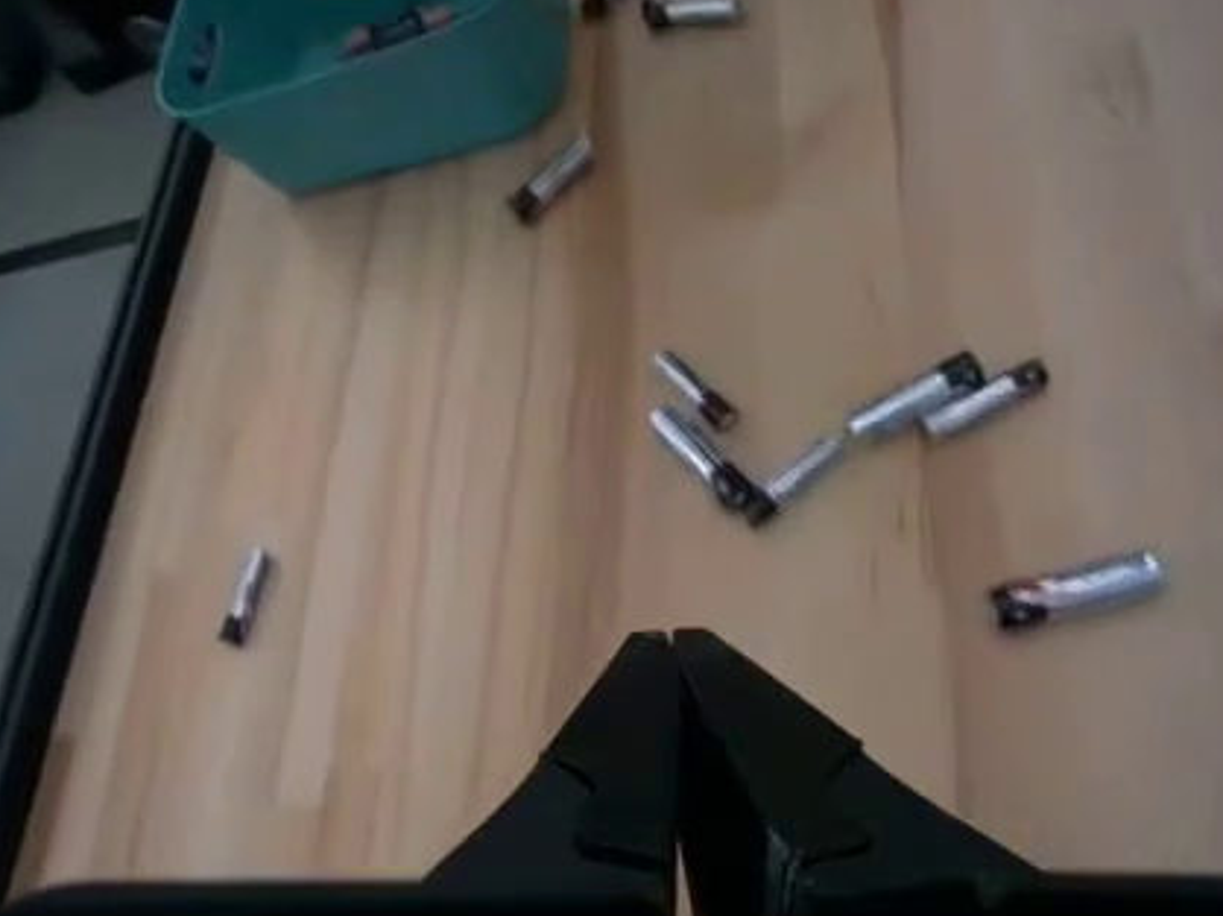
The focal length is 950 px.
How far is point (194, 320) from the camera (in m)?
0.513
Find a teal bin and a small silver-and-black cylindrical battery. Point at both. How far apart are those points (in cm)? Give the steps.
Teal bin: pixel (323, 121), depth ≈ 45.5 cm
Small silver-and-black cylindrical battery: pixel (566, 168), depth ≈ 44.0 cm
Gap in the image plane ≈ 12.1 cm
Depth gap = 45.5 - 44.0 = 1.5 cm
Distance = sqrt(gap in the image plane^2 + depth gap^2) = sqrt(12.1^2 + 1.5^2) = 12.2 cm
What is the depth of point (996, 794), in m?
0.282
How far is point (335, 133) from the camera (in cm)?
46.5
